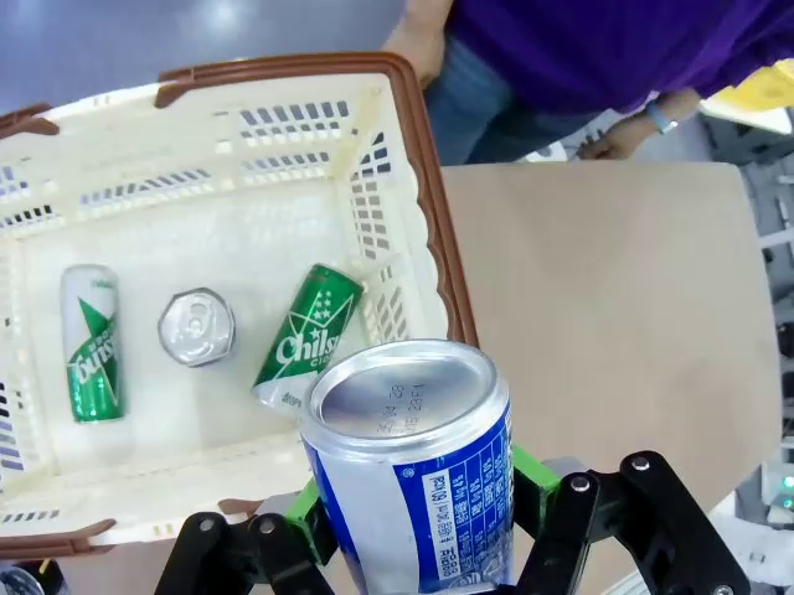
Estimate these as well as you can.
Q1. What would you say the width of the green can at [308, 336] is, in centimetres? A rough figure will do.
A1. roughly 5 centimetres

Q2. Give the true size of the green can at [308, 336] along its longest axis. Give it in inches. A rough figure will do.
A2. Best guess, 5 inches.

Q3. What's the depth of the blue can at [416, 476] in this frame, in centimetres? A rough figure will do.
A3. That's 9 centimetres.

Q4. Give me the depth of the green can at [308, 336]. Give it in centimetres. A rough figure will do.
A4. 37 centimetres or so.

